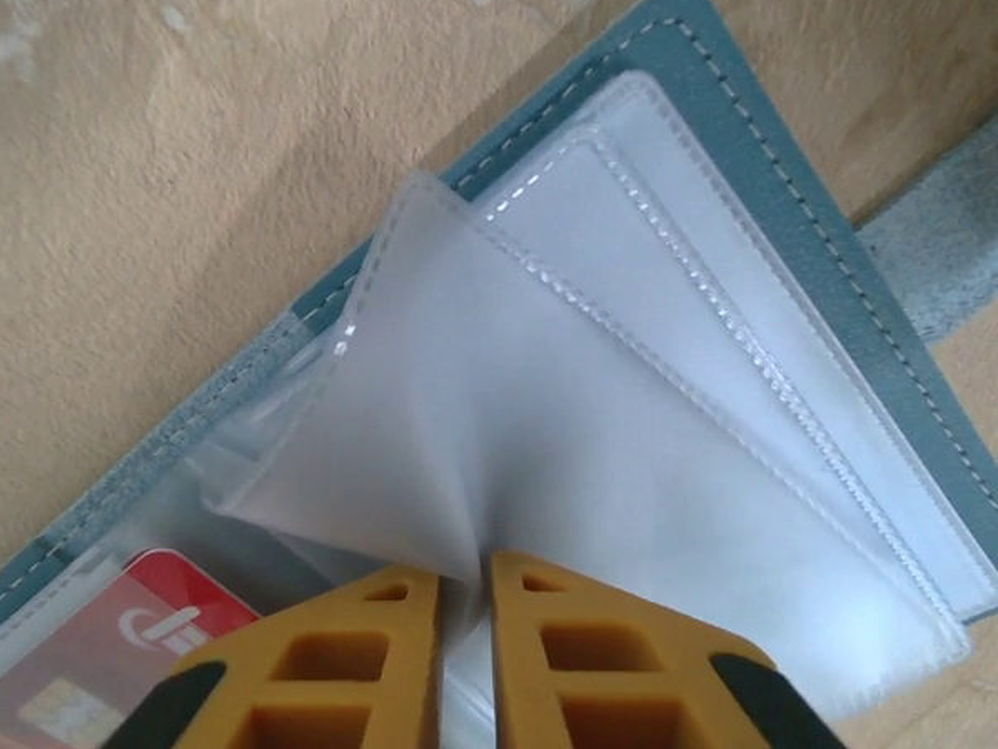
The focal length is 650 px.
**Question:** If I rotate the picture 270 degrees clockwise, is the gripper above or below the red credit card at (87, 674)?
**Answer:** Above.

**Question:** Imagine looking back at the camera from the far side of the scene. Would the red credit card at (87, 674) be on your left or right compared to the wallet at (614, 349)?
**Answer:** Right.

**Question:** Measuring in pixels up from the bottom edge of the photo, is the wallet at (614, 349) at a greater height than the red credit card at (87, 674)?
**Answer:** Yes.

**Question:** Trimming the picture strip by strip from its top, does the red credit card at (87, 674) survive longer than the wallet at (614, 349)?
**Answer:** Yes.

